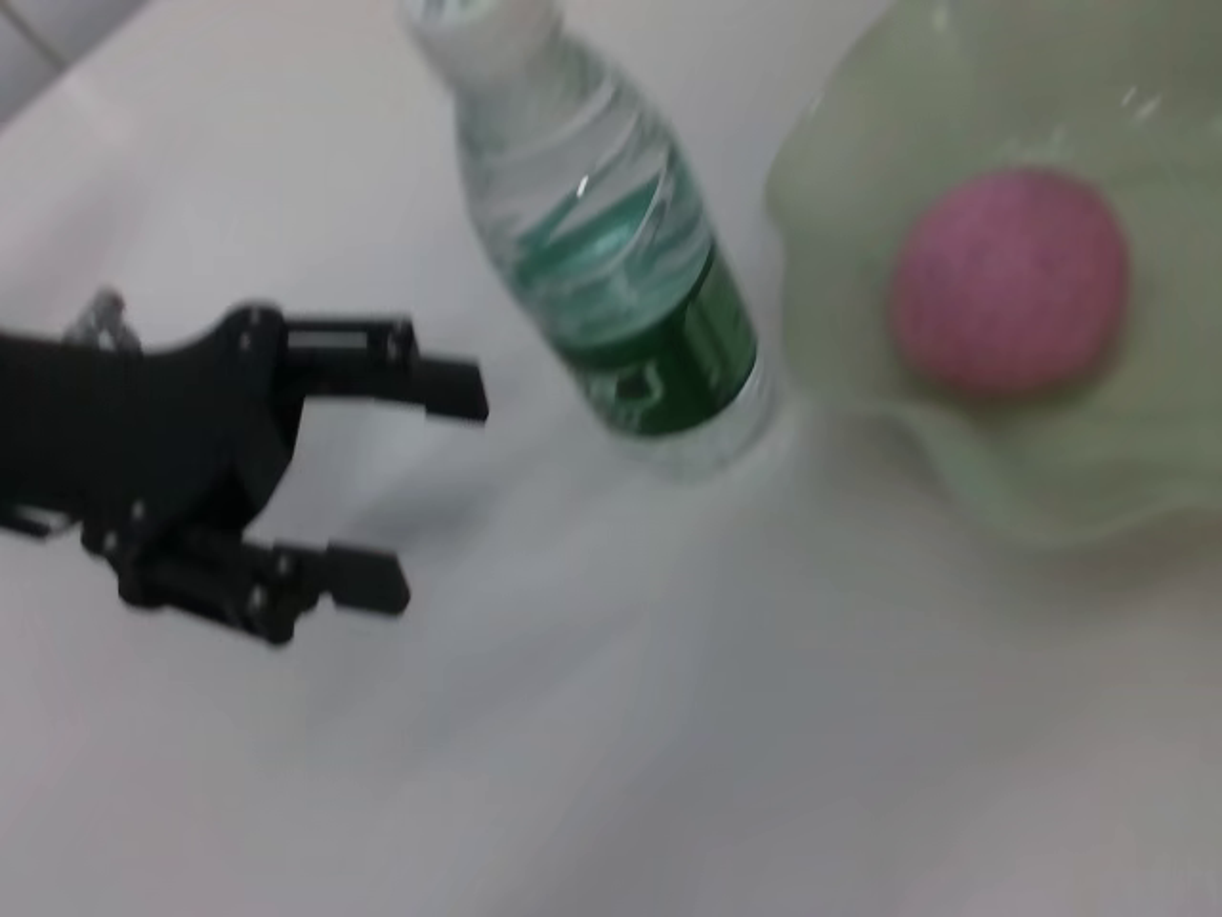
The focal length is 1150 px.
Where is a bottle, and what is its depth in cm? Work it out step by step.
Pixel: (583, 195)
Endpoints: (495, 263), (692, 175)
Apparent size = √((692 - 495)² + (263 - 175)²) = 216 px
Physical size ≈ 5.6 cm
Distance from the camera = focal length · physical size / apparent size = 1150 · 5.6 / 216 = 29.8 cm
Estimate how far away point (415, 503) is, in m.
0.414
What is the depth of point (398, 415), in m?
0.436
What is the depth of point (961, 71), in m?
0.374
